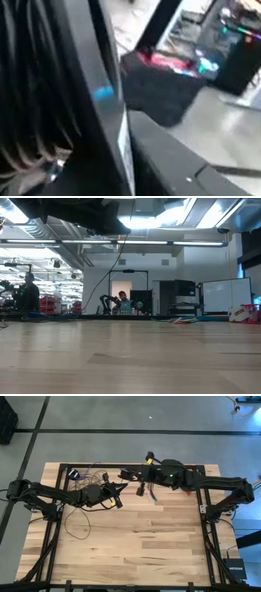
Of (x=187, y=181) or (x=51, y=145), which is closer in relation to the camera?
(x=187, y=181)

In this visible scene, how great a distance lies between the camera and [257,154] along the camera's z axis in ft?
9.258

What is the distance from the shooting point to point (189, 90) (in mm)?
2469

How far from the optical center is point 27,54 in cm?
8.8

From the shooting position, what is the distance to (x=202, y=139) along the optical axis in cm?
267.4

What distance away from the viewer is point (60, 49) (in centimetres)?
8.5

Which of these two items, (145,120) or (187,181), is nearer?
(187,181)

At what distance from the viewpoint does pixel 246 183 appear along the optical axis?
2478 millimetres

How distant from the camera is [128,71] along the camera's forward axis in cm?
218.6

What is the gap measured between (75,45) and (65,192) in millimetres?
28

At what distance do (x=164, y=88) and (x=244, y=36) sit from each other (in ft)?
3.705

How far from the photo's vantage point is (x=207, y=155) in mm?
2546

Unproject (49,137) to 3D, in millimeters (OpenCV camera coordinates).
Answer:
(-18, 9, 92)

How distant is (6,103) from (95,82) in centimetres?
2.1

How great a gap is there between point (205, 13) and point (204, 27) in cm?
14.5

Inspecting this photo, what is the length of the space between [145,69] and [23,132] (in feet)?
7.013

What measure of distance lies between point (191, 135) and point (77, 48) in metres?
2.614

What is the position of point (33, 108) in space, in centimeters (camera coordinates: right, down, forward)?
(-2.1, 0.2, 9.0)

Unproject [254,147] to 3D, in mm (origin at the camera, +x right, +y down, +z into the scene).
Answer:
(805, 322, 2880)

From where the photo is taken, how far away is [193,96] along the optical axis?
8.269 feet
